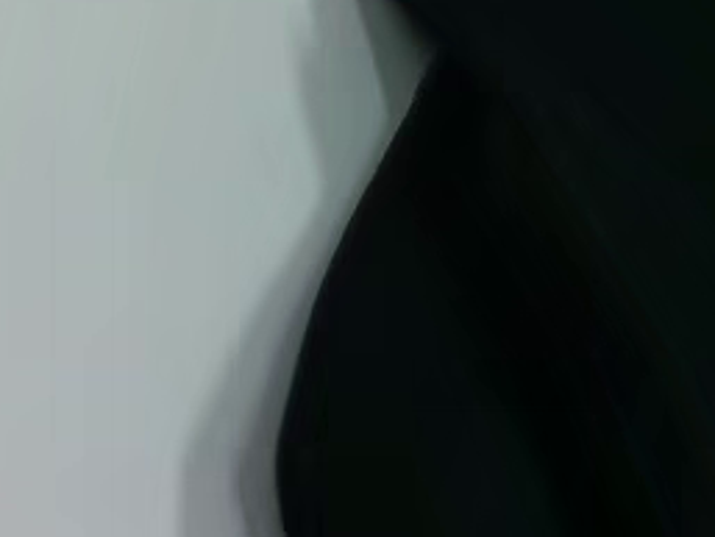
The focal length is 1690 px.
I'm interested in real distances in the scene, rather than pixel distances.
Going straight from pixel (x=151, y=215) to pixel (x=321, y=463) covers 5 cm.
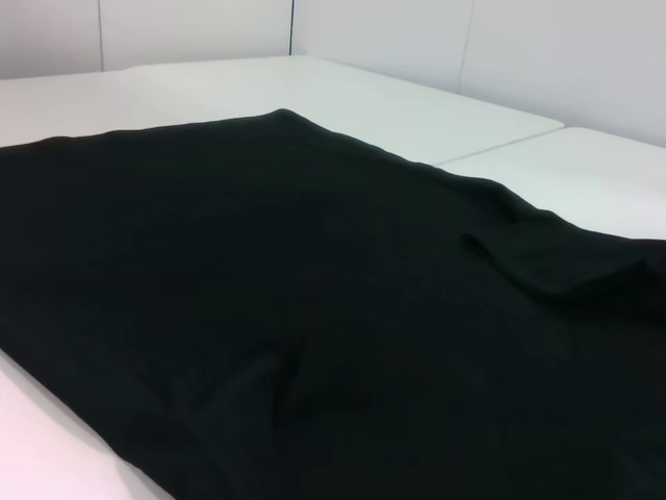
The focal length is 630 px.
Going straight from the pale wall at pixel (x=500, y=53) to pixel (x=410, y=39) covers 17 cm.
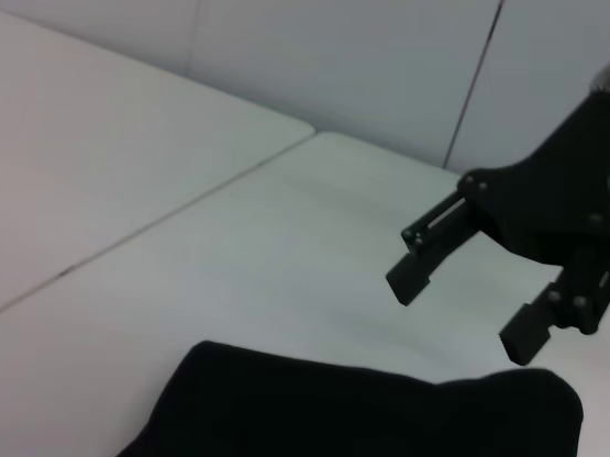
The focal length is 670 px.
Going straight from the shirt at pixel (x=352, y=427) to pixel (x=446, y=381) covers 8 cm.
